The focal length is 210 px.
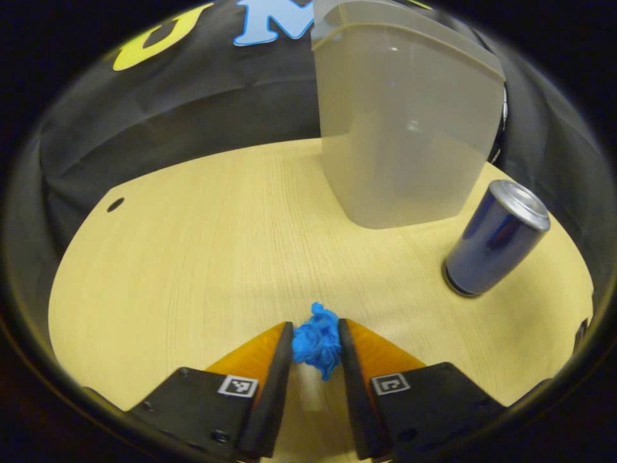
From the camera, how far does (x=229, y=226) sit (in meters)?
0.257

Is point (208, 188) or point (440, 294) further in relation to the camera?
point (208, 188)

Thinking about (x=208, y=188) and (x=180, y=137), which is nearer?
(x=208, y=188)

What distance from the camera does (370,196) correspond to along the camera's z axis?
20.7 centimetres

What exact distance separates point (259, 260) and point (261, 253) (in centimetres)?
1.1

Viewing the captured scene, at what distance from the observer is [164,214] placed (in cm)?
29.0

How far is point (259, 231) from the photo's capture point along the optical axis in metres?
0.248

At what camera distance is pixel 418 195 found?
8.02 inches

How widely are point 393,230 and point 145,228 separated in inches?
14.92

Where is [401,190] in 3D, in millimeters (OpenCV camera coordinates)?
(96, -50, 195)

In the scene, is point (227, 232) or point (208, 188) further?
point (208, 188)

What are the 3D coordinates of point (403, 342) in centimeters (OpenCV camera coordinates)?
(8.3, 11.0, 14.2)

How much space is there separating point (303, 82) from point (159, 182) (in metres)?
0.477

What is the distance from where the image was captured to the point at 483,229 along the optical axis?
12.4cm

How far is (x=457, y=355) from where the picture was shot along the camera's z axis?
0.120m

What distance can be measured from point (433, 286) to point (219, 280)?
225 mm

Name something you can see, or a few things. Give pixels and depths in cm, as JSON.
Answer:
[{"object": "blue crumpled paper", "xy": [318, 340], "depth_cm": 11.7}]

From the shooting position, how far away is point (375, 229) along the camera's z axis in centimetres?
24.2
